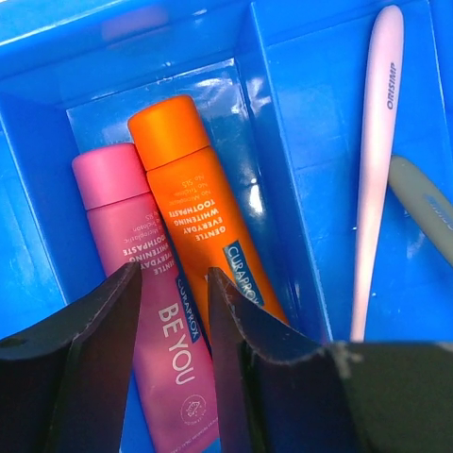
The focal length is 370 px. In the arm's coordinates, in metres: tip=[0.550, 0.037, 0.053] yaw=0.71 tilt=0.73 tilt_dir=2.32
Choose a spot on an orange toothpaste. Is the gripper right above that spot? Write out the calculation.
Orange toothpaste: pixel (190, 186)
Going straight down, the gripper lands at: (174, 267)
Error right in the picture ~ 0.007 m
Error up in the picture ~ 0.035 m
Picture right, in the arm's axes = (cos(yaw), sin(yaw)) = (cos(0.71), sin(0.71)) = (0.758, 0.652)
Picture up, in the arm's axes = (-sin(yaw), cos(yaw)) = (-0.652, 0.758)
Move = error right * picture right + error up * picture up = 0.007 * (0.758, 0.652) + 0.035 * (-0.652, 0.758) = (-0.018, 0.031) m
Goal = tip + move = (0.550, 0.037) + (-0.018, 0.031) = (0.532, 0.068) m
Distance to move = sqrt((-0.018)**2 + 0.031**2) = 0.036 m
Lined up (within 0.02 m)? 0.036 >= 0.02, so no
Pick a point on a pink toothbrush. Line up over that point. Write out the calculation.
Pink toothbrush: pixel (385, 58)
Going straight down, the gripper lands at: (174, 267)
Error right in the picture ~ 0.087 m
Error up in the picture ~ 0.087 m
Picture right, in the arm's axes = (cos(yaw), sin(yaw)) = (cos(0.71), sin(0.71)) = (0.758, 0.652)
Picture up, in the arm's axes = (-sin(yaw), cos(yaw)) = (-0.652, 0.758)
Move = error right * picture right + error up * picture up = 0.087 * (0.758, 0.652) + 0.087 * (-0.652, 0.758) = (0.009, 0.123) m
Goal = tip + move = (0.550, 0.037) + (0.009, 0.123) = (0.559, 0.160) m
Distance to move = sqrt(0.009**2 + 0.123**2) = 0.123 m
Lined up before moving (within 0.02 m)? 0.123 >= 0.02, so no
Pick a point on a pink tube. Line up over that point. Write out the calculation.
Pink tube: pixel (173, 362)
Going straight down, the gripper lands at: (174, 267)
Error right in the picture ~ -0.001 m
Error up in the picture ~ -0.043 m
Picture right, in the arm's axes = (cos(yaw), sin(yaw)) = (cos(0.71), sin(0.71)) = (0.758, 0.652)
Picture up, in the arm's axes = (-sin(yaw), cos(yaw)) = (-0.652, 0.758)
Move = error right * picture right + error up * picture up = -0.001 * (0.758, 0.652) + (-0.043) * (-0.652, 0.758) = (0.027, -0.033) m
Goal = tip + move = (0.550, 0.037) + (0.027, -0.033) = (0.577, 0.004) m
Distance to move = sqrt(0.027**2 + (-0.033)**2) = 0.043 m
Lined up before moving (within 0.02 m)? 0.043 >= 0.02, so no
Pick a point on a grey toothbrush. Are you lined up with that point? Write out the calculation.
Grey toothbrush: pixel (433, 212)
Going straight down, the gripper lands at: (174, 267)
Error right in the picture ~ 0.104 m
Error up in the picture ~ 0.025 m
Picture right, in the arm's axes = (cos(yaw), sin(yaw)) = (cos(0.71), sin(0.71)) = (0.758, 0.652)
Picture up, in the arm's axes = (-sin(yaw), cos(yaw)) = (-0.652, 0.758)
Move = error right * picture right + error up * picture up = 0.104 * (0.758, 0.652) + 0.025 * (-0.652, 0.758) = (0.063, 0.087) m
Goal = tip + move = (0.550, 0.037) + (0.063, 0.087) = (0.613, 0.124) m
Distance to move = sqrt(0.063**2 + 0.087**2) = 0.107 m
Lined up (within 0.02 m)? 0.107 >= 0.02, so no
